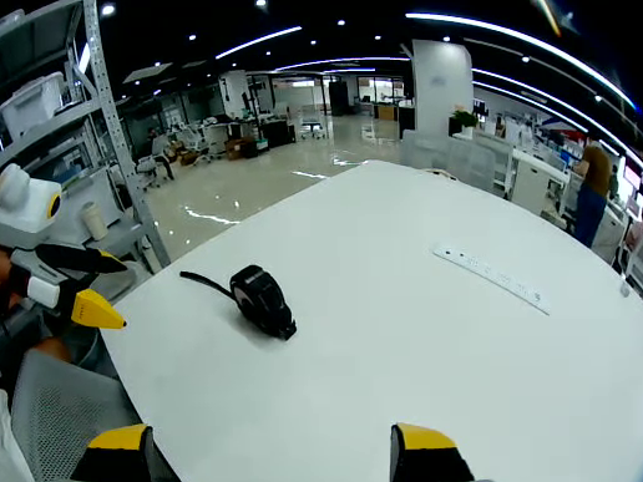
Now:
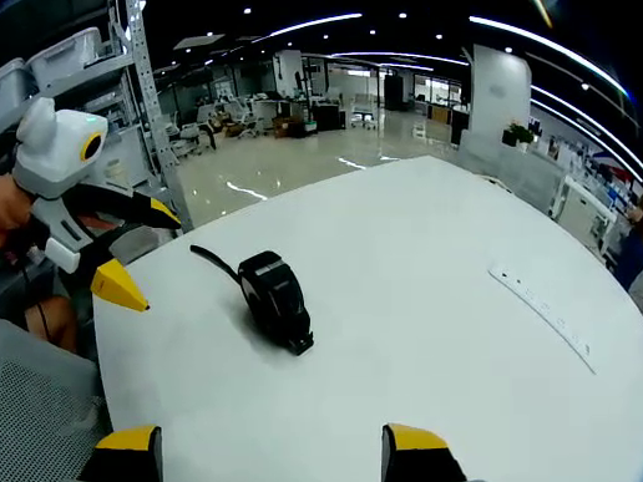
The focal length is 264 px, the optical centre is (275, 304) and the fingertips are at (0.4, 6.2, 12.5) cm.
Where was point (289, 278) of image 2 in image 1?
[271, 281]
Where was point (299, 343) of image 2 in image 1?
[286, 330]
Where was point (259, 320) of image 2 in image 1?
[252, 319]
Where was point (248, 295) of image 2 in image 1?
[241, 301]
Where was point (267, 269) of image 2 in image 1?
[253, 278]
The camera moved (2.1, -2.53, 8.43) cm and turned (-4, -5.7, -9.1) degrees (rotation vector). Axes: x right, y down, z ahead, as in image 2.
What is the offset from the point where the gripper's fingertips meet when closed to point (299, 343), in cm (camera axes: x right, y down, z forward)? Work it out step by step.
In image 1: (286, 330)
Lens distortion: small
Without the rotation = (286, 330) rotated by (4, 5.7, 9.1) degrees = (309, 315)
Parallax in y = 315 - 343 = -28 px
Pixels from centre = 315 - 304 = 11 px
Depth = (focal length · move down - pixels from centre · move ahead) / parallax = (264 · (-2.53) - 11 · 8.43) / (-28) = (-667.92 - 92.73) / (-28) = -760.65 / (-28) = 27.2 cm
Right of the camera = (x - centre x) · depth / focal length = (299 - 275) · 27.2 / 264 = 2.5 cm
Down from the camera = (y - centre y) · depth / focal length = (343 - 304) · 27.2 / 264 = 4.0 cm
Offset = (right, down, depth) - fingertips = (2.5, 4.0, 27.2) - (0.4, 6.2, 12.5) = (2.1, -2.2, 14.7) cm
Between the fingers? no
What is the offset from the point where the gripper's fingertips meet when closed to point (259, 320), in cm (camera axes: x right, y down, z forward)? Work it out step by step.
In image 1: (252, 319)
Lens distortion: small
Without the rotation = (252, 319) rotated by (4, 5.7, 9.1) degrees = (278, 299)
Parallax in y = 299 - 320 = -21 px
Pixels from centre = 299 - 304 = -5 px
Depth = (focal length · move down - pixels from centre · move ahead) / parallax = (264 · (-2.53) - (-5) · 8.43) / (-21) = (-667.92 - (-42.15)) / (-21) = -625.77 / (-21) = 29.8 cm
Right of the camera = (x - centre x) · depth / focal length = (259 - 275) · 29.8 / 264 = -1.8 cm
Down from the camera = (y - centre y) · depth / focal length = (320 - 304) · 29.8 / 264 = 1.8 cm
Offset = (right, down, depth) - fingertips = (-1.8, 1.8, 29.8) - (0.4, 6.2, 12.5) = (-2.2, -4.4, 17.3) cm
Between the fingers? no
